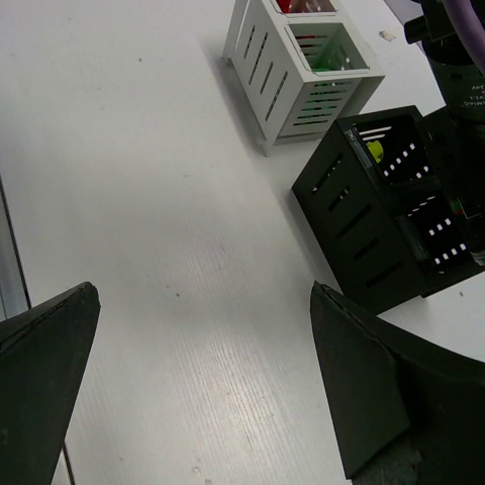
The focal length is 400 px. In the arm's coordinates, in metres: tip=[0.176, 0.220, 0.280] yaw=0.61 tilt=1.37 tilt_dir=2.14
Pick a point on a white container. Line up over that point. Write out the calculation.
White container: at (308, 71)
Spot straight below the gripper: (157, 388)
Gap right in the picture: about 0.125 m
Gap up in the picture: about 0.306 m
Picture right, in the arm's axes = (cos(yaw), sin(yaw)) = (cos(0.61), sin(0.61)) = (0.820, 0.573)
Picture up, in the arm's axes = (-sin(yaw), cos(yaw)) = (-0.573, 0.820)
Move = gap right * picture right + gap up * picture up = 0.125 * (0.820, 0.573) + 0.306 * (-0.573, 0.820) = (-0.073, 0.323) m
Target = tip + move = (0.176, 0.220) + (-0.073, 0.323) = (0.103, 0.543) m
Length of the move = sqrt((-0.073)^2 + 0.323^2) = 0.331 m
Lined up before moving (within 0.02 m)? 0.331 >= 0.02, so no
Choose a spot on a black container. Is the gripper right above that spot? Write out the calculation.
Black container: at (380, 216)
Spot straight below the gripper: (157, 388)
Gap right in the picture: about 0.188 m
Gap up in the picture: about 0.144 m
Picture right, in the arm's axes = (cos(yaw), sin(yaw)) = (cos(0.61), sin(0.61)) = (0.820, 0.573)
Picture up, in the arm's axes = (-sin(yaw), cos(yaw)) = (-0.573, 0.820)
Move = gap right * picture right + gap up * picture up = 0.188 * (0.820, 0.573) + 0.144 * (-0.573, 0.820) = (0.072, 0.226) m
Target = tip + move = (0.176, 0.220) + (0.072, 0.226) = (0.248, 0.446) m
Length of the move = sqrt(0.072^2 + 0.226^2) = 0.237 m
Lined up (within 0.02 m)? 0.237 >= 0.02, so no
